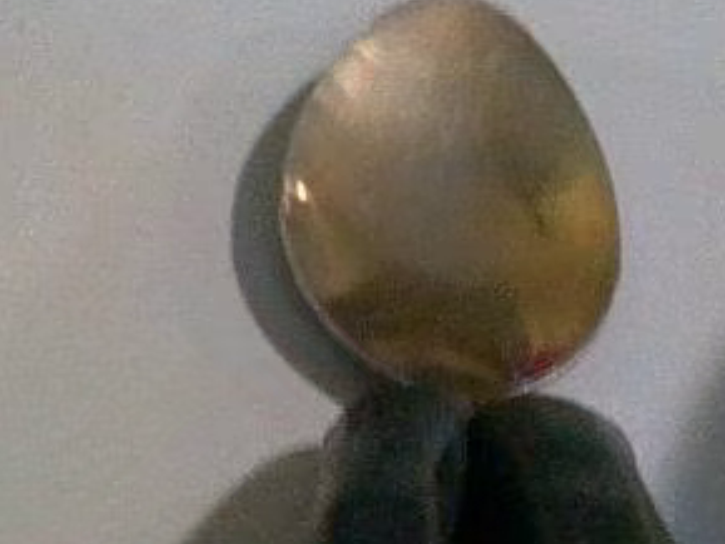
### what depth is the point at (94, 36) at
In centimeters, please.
Roughly 12.8 centimeters from the viewpoint.

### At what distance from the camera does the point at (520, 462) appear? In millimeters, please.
78 millimeters from the camera.

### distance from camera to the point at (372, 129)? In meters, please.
Maybe 0.119 meters.

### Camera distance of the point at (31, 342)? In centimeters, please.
It's roughly 10.7 centimeters from the lens.

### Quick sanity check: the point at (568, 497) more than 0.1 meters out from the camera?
no

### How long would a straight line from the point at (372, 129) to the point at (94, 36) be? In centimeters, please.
Approximately 3.7 centimeters.

